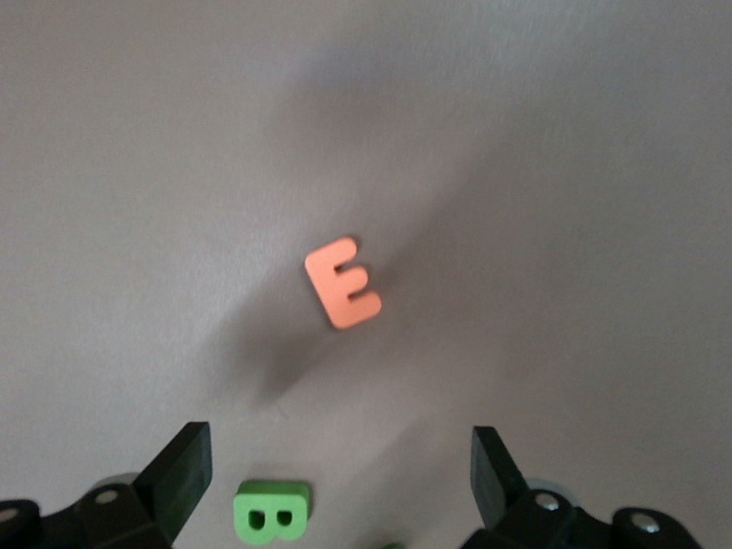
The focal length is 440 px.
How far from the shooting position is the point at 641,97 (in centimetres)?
16.4

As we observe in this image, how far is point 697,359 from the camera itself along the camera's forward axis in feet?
0.60

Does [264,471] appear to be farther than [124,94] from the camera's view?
Yes

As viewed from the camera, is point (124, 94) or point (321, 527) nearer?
point (124, 94)

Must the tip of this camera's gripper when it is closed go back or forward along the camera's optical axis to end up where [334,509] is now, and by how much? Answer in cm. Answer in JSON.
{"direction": "forward", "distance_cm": 3.0}

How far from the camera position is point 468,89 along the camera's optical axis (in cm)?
16.3

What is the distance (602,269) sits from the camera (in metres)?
0.18

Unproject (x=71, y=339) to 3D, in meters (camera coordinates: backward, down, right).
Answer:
(-0.178, 0.024, -0.121)

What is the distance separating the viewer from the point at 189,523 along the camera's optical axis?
195 mm

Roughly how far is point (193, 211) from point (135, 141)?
0.03 metres

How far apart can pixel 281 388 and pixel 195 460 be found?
51 millimetres

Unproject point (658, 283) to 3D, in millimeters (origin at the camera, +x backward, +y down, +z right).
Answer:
(-177, 1, 116)

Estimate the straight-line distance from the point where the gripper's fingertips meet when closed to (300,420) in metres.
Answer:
0.03

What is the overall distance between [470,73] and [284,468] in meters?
0.18

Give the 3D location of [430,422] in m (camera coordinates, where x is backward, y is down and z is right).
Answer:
(-0.187, 0.061, 0.026)

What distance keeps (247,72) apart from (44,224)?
9.8cm

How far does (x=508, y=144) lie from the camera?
167 millimetres

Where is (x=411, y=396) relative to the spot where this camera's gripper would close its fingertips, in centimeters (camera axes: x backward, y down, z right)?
(-2.1, -1.4, 2.8)

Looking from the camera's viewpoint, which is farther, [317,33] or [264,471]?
[264,471]

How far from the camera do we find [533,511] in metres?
0.10

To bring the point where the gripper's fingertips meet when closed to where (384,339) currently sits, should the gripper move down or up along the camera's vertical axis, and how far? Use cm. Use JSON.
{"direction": "up", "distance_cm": 3.8}

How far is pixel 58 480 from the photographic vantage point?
0.621 feet

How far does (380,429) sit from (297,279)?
2.85 inches

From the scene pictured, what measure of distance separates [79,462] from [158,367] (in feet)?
0.19

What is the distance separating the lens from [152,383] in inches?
7.17
